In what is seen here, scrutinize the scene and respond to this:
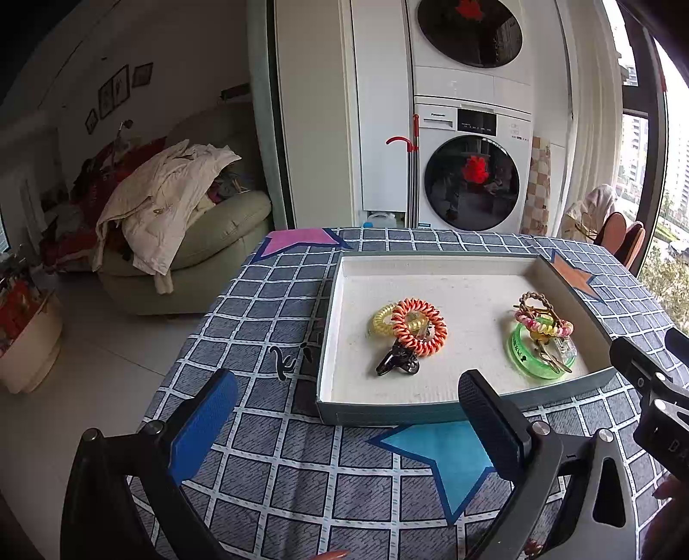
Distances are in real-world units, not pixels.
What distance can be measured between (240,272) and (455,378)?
1.077ft

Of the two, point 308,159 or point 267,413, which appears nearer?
point 267,413

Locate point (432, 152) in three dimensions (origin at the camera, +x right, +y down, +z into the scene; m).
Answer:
(0.397, -0.659, 1.064)

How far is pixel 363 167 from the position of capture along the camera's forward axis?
121.3cm

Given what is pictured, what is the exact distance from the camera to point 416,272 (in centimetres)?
33.8

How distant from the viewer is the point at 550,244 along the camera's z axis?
0.399 meters

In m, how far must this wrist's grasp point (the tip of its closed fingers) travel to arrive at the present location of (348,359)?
0.109

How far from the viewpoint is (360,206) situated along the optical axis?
127.9cm

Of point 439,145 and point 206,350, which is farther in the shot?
point 439,145

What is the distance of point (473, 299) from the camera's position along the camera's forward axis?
290mm

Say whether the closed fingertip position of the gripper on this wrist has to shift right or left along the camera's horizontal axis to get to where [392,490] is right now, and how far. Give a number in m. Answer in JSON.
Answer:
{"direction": "right", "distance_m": 0.030}

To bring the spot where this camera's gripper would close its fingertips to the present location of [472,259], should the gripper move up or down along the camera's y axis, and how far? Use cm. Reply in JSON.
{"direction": "up", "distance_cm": 8.1}

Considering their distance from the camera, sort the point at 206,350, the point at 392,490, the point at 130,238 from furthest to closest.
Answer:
the point at 130,238 → the point at 206,350 → the point at 392,490

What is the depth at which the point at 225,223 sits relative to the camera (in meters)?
0.813

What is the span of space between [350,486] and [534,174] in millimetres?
1519

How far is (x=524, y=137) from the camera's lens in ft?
2.946

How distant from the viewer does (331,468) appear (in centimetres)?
15.6

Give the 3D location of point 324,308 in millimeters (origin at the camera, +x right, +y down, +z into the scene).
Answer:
(-25, 16, 299)

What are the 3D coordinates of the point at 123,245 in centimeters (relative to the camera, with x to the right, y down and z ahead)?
(-93.9, -20.6, 80.6)

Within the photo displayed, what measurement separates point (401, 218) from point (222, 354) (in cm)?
125.8

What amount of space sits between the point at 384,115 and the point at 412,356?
1.214 meters

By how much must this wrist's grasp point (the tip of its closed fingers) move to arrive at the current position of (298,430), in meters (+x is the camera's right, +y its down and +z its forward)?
(-0.037, 0.068, 0.050)

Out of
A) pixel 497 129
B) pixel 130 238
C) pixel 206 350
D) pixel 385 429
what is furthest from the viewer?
pixel 497 129

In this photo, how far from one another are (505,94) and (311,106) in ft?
2.920

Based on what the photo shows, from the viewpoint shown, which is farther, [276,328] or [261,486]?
[276,328]

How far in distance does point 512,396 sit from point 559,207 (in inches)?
63.80

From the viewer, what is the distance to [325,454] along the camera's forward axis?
0.539 feet
